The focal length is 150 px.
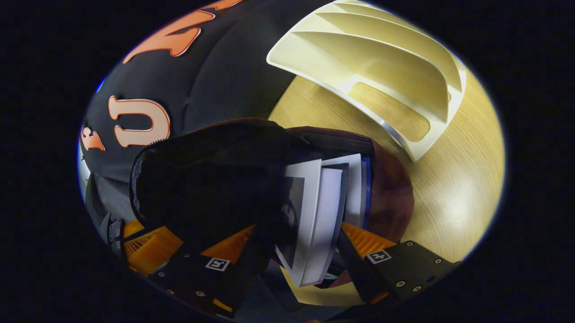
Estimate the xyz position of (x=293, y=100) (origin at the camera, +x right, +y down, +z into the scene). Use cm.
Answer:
(1.6, -22.6, 39.9)

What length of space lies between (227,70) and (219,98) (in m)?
0.107

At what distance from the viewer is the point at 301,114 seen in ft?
1.180

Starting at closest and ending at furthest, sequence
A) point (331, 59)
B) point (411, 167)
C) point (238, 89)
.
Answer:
point (411, 167) → point (331, 59) → point (238, 89)

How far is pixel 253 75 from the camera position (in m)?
0.339

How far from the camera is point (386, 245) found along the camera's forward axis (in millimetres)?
76

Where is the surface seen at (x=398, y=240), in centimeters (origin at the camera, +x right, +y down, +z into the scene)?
(15.4, 11.8, 13.0)

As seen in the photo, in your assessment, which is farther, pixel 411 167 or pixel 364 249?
pixel 411 167

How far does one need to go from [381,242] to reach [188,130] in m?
0.569

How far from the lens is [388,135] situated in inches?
7.43

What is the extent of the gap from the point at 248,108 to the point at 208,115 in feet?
0.450

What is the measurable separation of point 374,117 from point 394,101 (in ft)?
0.543

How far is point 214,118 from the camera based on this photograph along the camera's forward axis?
0.412m

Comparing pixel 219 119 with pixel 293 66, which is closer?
pixel 293 66

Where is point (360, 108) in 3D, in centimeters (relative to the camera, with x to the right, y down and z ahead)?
(5.5, -4.9, 9.1)

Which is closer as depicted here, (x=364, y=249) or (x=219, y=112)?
(x=364, y=249)

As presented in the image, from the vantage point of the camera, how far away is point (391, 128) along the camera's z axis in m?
0.077

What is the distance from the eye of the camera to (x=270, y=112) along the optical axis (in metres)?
0.490

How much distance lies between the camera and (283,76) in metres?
0.384

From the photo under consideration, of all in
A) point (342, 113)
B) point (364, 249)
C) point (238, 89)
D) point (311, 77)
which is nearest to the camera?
point (364, 249)

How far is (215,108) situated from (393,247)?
0.518 m

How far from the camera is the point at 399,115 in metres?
0.164

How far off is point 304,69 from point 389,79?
0.159 m
